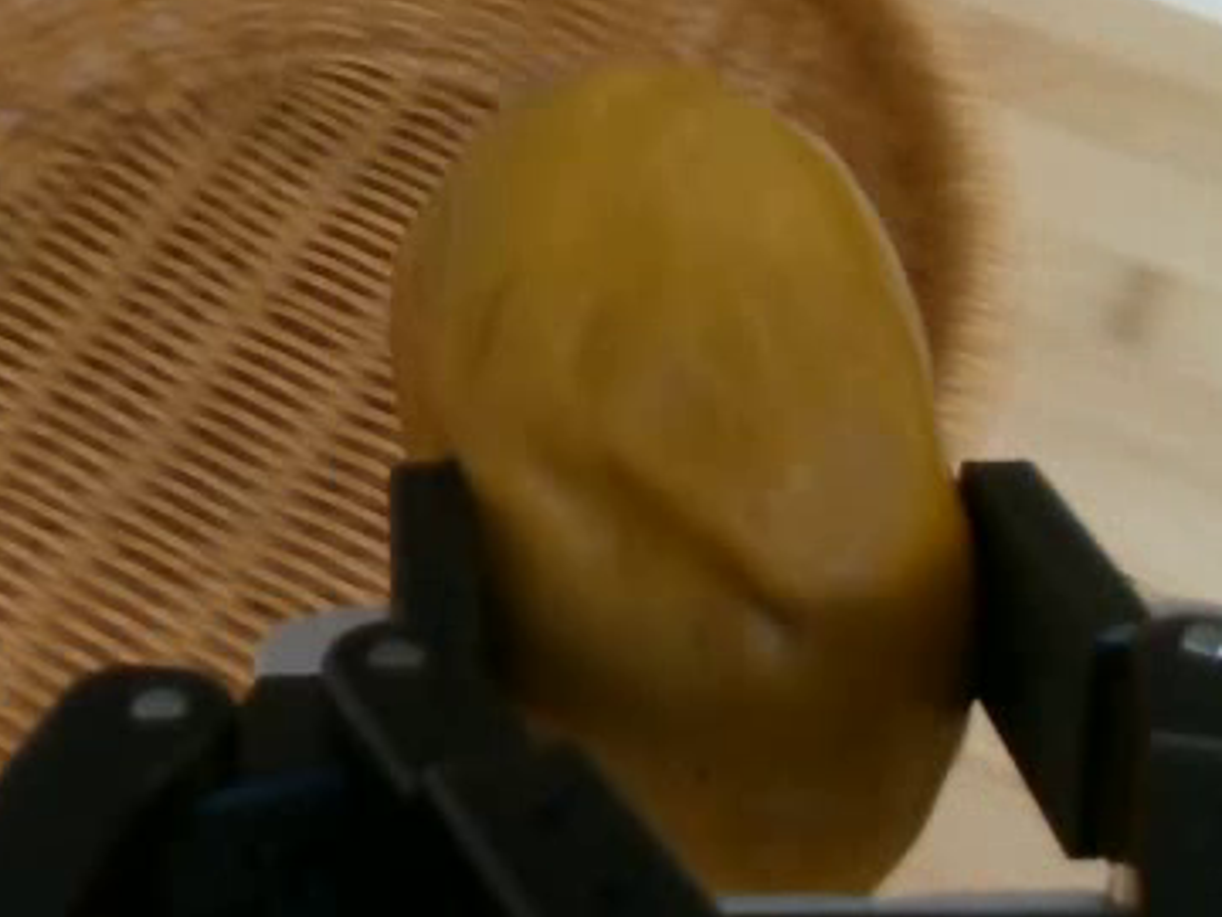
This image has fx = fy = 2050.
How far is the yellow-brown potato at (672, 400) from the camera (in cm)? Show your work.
Real size ≈ 7.4 cm
Edges: (539, 95), (879, 873)
Apparent size = √((879 − 539)² + (873 − 95)²) = 849 px
Depth = focal length × real size / apparent size = 2050 × 7.4 / 849 = 17.9 cm
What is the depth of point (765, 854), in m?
0.168
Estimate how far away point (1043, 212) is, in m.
0.436
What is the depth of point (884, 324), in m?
0.176
